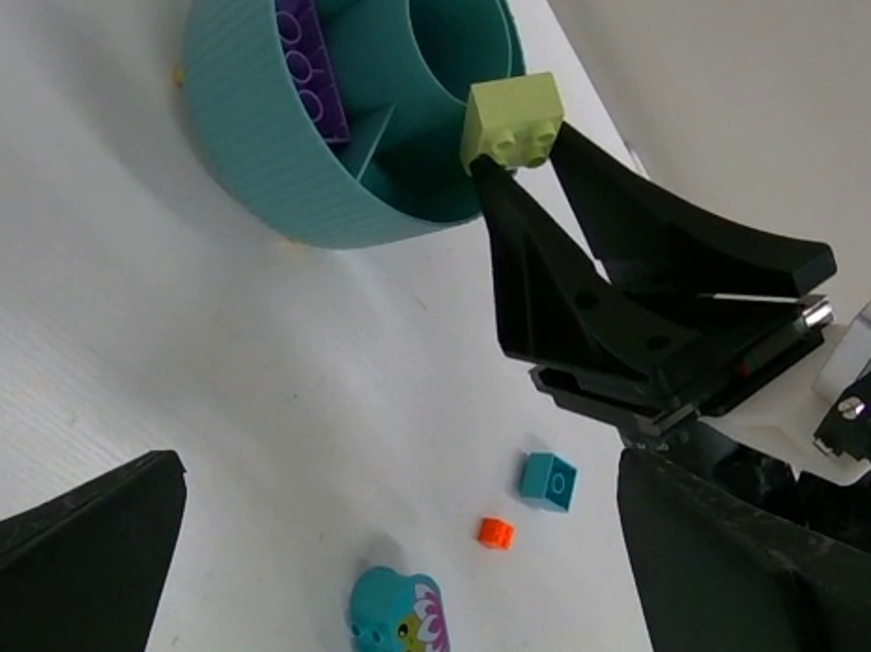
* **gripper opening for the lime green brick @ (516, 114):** 3.5 centimeters
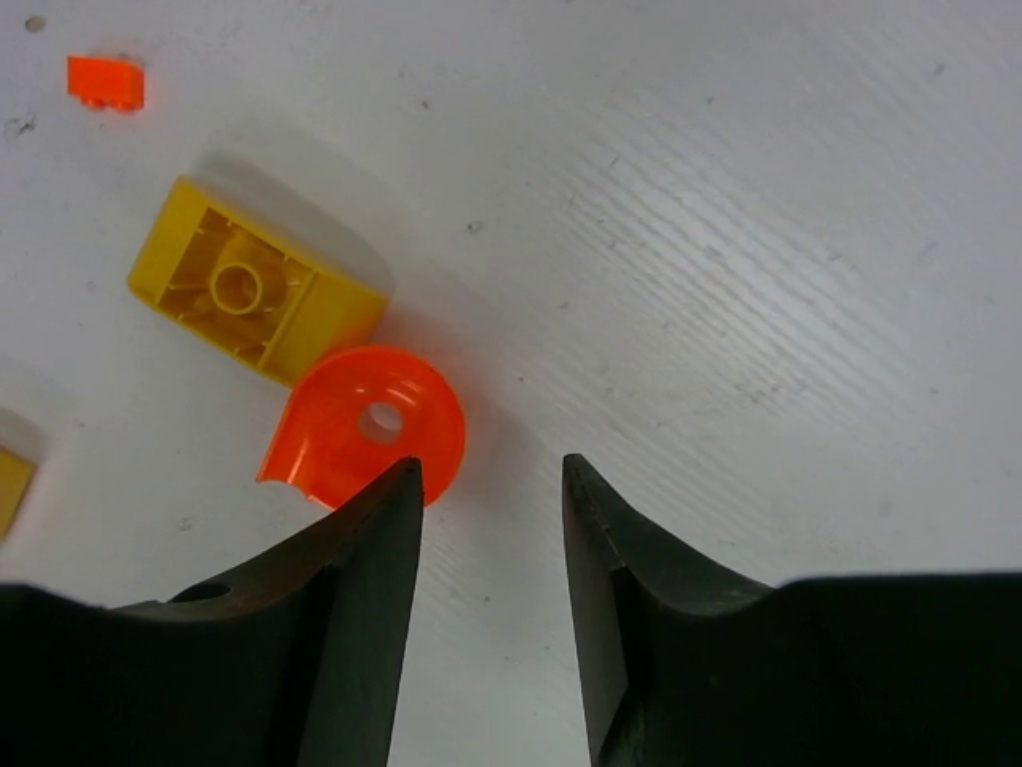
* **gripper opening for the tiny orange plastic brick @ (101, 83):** 1.2 centimeters
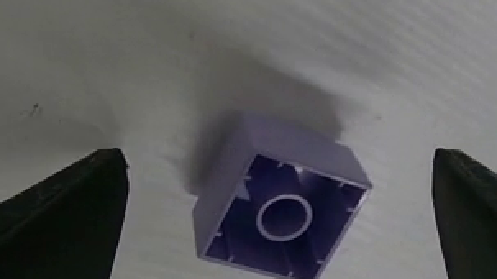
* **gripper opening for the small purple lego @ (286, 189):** 3.5 centimeters
